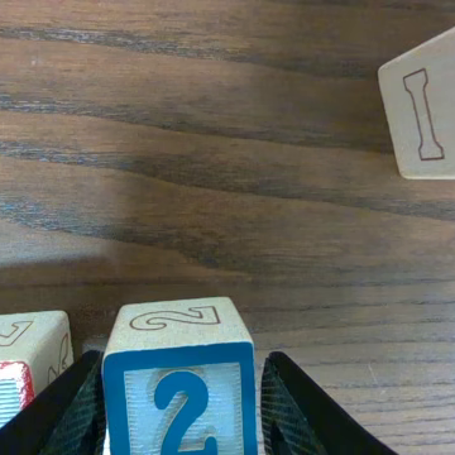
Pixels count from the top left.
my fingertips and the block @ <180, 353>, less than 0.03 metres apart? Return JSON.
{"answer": true}
